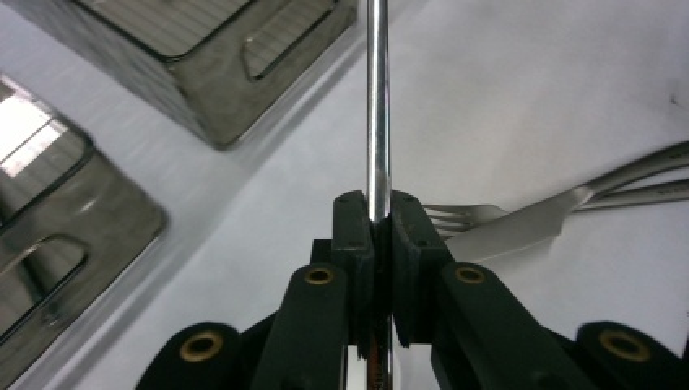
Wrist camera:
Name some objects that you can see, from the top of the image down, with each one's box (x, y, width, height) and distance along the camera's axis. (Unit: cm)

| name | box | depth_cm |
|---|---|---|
| silver table knife | [445, 141, 244, 121] | 18.9 |
| silver fork | [424, 179, 265, 61] | 20.2 |

